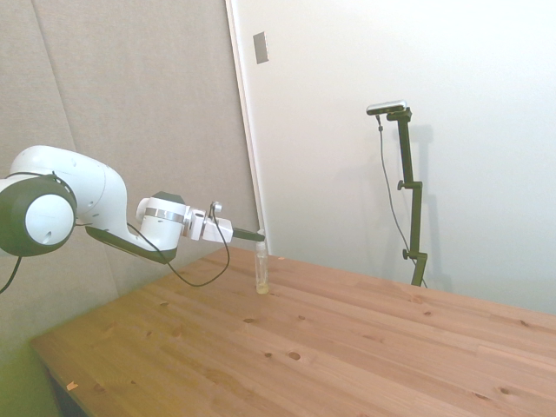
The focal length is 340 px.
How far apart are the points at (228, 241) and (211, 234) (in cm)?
4.5
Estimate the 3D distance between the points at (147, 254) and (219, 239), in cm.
18.1
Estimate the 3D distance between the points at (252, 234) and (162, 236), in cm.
26.2
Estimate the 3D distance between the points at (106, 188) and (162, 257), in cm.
24.4
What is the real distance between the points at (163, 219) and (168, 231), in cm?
3.1
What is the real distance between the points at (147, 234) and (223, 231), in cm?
18.4
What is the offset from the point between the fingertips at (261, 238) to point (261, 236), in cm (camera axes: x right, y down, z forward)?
0.0, -0.6, -1.0
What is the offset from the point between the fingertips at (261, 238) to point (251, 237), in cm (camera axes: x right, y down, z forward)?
-2.9, -0.4, -2.0
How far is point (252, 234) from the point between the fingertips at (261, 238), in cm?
3.7
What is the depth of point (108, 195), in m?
0.63
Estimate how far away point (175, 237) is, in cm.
84.4
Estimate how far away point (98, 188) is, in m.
0.61
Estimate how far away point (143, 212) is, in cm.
87.4
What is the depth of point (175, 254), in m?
0.85
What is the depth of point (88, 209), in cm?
61.9
